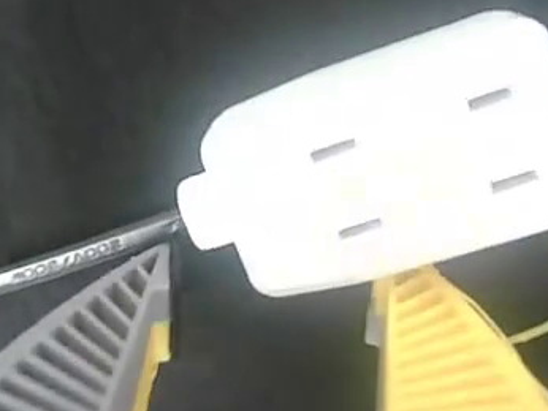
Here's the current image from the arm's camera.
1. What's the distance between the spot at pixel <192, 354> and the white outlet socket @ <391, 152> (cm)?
Approximately 5.9 centimeters.
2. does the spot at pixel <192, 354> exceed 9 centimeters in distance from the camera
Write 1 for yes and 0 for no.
1
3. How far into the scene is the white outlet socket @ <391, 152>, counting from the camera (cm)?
About 9.6 centimeters.
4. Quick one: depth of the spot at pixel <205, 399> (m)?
Roughly 0.135 meters from the viewpoint.
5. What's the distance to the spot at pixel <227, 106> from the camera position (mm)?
Close to 121 millimeters.
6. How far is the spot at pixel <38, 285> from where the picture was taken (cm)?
Roughly 12.9 centimeters.
